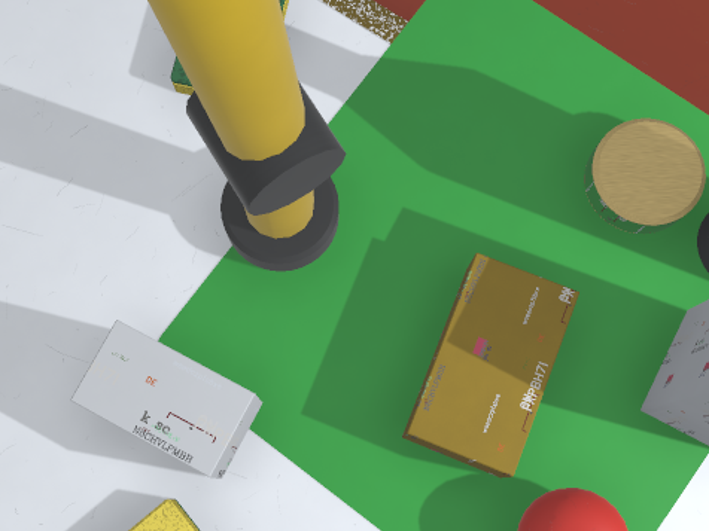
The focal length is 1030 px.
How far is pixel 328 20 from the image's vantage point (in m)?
0.851

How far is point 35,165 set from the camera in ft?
2.688

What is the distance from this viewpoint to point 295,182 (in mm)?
613

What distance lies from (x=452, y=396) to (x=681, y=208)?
9.00 inches

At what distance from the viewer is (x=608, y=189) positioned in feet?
2.580

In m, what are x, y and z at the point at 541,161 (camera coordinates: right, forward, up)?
(0.148, 0.827, 0.083)

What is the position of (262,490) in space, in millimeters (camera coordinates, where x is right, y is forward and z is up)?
(-69, 768, -168)

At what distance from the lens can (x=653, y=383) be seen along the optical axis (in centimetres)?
79.0

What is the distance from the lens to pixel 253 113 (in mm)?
512

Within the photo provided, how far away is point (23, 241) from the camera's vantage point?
0.806 meters

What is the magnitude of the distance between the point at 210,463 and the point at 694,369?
13.00 inches

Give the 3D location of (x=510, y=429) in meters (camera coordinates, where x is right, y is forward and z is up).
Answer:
(0.108, 0.723, -0.114)

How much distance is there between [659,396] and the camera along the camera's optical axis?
29.63 inches

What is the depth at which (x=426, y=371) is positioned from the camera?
0.789 m
